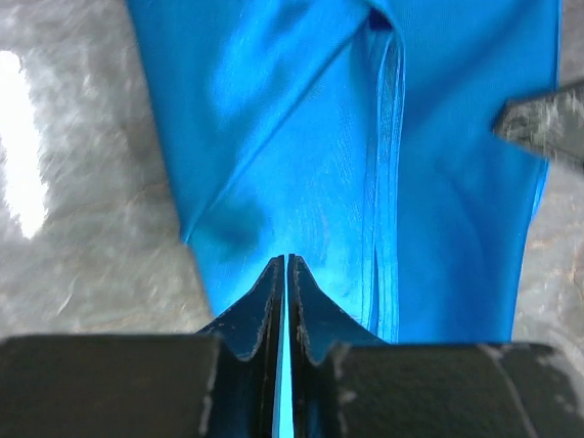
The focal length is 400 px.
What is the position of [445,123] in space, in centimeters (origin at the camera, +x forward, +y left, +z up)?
(16.6, -6.4, 4.0)

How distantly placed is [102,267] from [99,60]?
0.07m

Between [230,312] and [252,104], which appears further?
[252,104]

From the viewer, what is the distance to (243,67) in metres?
0.13

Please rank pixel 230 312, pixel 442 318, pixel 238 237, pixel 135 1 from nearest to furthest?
1. pixel 230 312
2. pixel 135 1
3. pixel 238 237
4. pixel 442 318

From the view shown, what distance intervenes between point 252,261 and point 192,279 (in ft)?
0.09

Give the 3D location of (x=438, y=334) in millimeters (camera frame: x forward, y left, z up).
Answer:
(206, -75, -59)

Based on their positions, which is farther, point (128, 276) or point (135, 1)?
point (128, 276)

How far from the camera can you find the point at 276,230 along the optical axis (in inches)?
6.34

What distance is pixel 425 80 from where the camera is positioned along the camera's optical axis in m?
0.16

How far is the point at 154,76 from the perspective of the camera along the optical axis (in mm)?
131

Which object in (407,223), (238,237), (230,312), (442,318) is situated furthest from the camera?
(442,318)

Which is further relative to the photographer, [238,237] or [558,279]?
[558,279]

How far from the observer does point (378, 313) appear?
0.627 ft

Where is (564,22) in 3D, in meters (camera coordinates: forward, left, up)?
(0.192, -0.132, 0.095)

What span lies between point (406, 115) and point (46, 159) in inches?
5.27

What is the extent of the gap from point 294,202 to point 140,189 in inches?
2.29

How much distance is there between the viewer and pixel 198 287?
0.17 m

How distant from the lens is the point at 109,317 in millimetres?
161

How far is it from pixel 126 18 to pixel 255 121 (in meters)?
0.05

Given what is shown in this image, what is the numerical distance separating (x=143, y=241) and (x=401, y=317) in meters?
0.13

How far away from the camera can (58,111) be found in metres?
0.13

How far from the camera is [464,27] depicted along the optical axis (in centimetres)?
15.6
